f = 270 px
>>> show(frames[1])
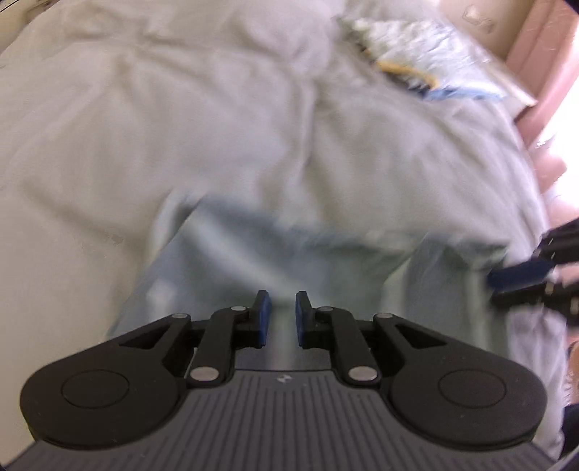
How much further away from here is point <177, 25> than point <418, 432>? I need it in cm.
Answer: 25.4
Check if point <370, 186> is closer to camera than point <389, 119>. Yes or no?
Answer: yes
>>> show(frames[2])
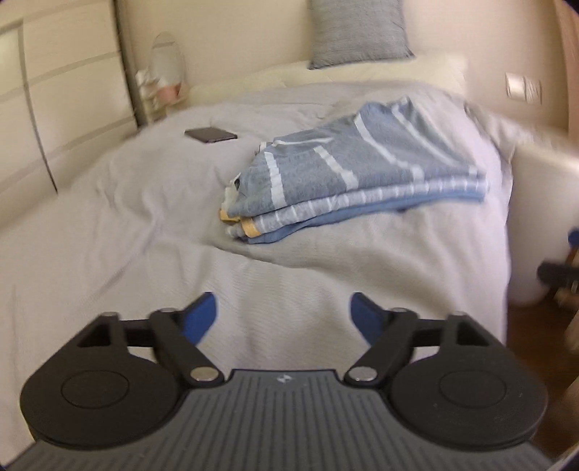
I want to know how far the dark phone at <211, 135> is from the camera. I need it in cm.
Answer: 56.4
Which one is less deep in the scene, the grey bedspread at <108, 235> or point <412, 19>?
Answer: grey bedspread at <108, 235>
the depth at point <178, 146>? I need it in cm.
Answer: 51.9
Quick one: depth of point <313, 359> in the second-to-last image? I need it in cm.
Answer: 14.8
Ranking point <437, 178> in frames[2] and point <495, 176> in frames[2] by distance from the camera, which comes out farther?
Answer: point <495, 176> in frames[2]
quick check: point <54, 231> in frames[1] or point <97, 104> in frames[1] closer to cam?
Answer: point <54, 231> in frames[1]
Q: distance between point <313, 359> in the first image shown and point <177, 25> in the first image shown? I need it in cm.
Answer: 45.8
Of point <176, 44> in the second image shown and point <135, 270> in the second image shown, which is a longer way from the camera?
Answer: point <176, 44> in the second image shown
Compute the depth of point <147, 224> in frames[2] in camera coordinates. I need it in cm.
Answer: 36.7
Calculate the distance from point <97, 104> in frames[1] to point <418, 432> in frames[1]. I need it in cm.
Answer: 36.2
